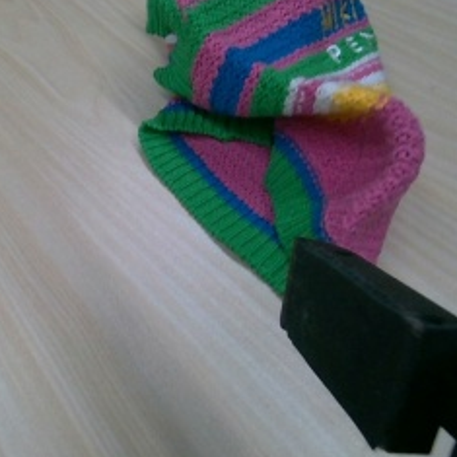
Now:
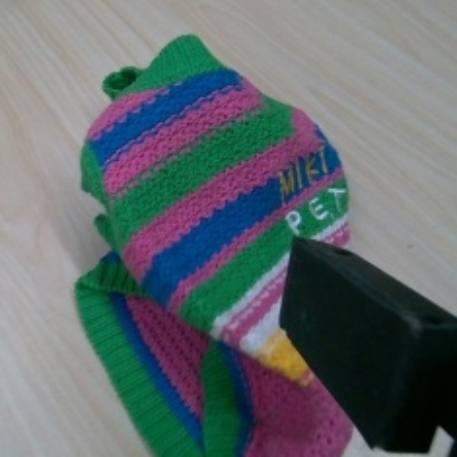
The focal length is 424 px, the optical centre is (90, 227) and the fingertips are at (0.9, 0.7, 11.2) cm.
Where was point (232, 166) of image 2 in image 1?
out of view
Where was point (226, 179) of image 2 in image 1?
[277, 8]
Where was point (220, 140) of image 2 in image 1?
out of view
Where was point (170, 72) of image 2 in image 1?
out of view
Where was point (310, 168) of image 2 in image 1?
[343, 11]
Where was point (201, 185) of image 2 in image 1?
[256, 10]
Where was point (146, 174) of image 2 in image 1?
out of view
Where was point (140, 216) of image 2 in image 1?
[211, 23]
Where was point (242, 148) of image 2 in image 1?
out of view
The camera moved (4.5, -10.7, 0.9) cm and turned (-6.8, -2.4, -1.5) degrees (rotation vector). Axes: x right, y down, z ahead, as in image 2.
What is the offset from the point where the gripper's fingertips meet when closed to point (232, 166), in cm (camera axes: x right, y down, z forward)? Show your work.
Match in image 1: out of view, so can't triangulate
Depth ~ 17.6 cm
Right of the camera = (x - centre x) * depth / focal length = (232 - 90) * 17.6 / 424 = 5.9 cm
Down from the camera = (y - centre y) * depth / focal length = (166 - 227) * 17.6 / 424 = -2.5 cm
From the fingertips = (right, down, depth) - fingertips = (5.9, -2.5, 17.6) - (0.9, 0.7, 11.2) = (5.0, -3.2, 6.4) cm
Between the fingers? no
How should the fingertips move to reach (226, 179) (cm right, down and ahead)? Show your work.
Match in image 1: (277, 8)
Lens distortion: small
Without the rotation = (277, 8) rotated by (6.8, 2.4, 1.5) degrees = (320, -60)
Shift in y = -60 - 179 = -239 px
Pixels from centre = -60 - 227 = -287 px
Depth = (focal length * move down - pixels from centre * move ahead) / shift = (424 * (-10.7) - (-287) * 0.9) / (-239) = (-4536.8 - (-258.3)) / (-239) = -4278.5 / (-239) = 17.9 cm
Right of the camera = (x - centre x) * depth / focal length = (226 - 90) * 17.9 / 424 = 5.7 cm
Down from the camera = (y - centre y) * depth / focal length = (179 - 227) * 17.9 / 424 = -2.0 cm
From the fingertips = (right, down, depth) - fingertips = (5.7, -2.0, 17.9) - (0.9, 0.7, 11.2) = (4.8, -2.7, 6.7) cm
Between the fingers? no
